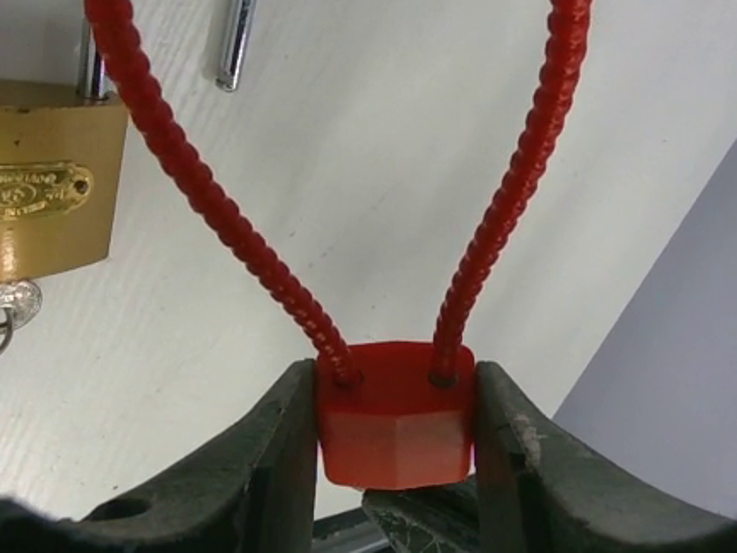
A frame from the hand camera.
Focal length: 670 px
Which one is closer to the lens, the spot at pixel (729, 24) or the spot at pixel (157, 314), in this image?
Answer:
The spot at pixel (157, 314)
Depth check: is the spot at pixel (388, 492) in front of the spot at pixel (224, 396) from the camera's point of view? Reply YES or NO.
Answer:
YES
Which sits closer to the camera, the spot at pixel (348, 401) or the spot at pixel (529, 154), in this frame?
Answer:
The spot at pixel (529, 154)
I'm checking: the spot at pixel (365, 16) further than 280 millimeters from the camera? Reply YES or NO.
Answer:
NO
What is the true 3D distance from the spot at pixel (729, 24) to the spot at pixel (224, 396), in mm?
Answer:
407 millimeters
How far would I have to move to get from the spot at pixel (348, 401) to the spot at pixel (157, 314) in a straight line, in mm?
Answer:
116 millimeters
